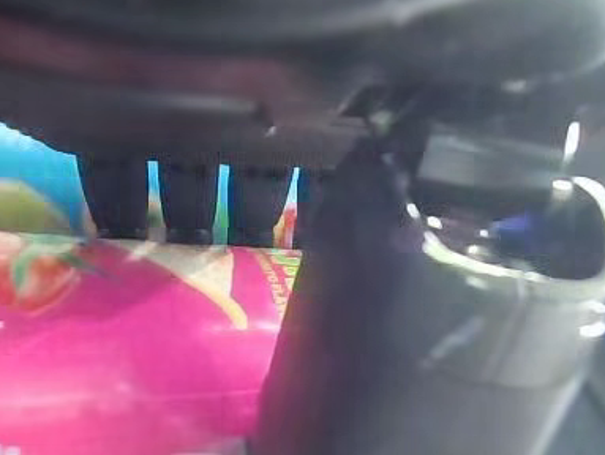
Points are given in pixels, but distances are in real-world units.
distance from pixel 207,199 to pixel 105,447 is roughly 6.2 cm
A string stretched from pixel 471,196 to pixel 130,359 would measure 6.8 cm.
As far as I can tell, pixel 130,359 is 8.9 cm from the camera.
The camera sees pixel 471,196 at a depth of 5.7 cm.
The straight-line distance between pixel 220,56 and pixel 21,416 is 7.1 cm.
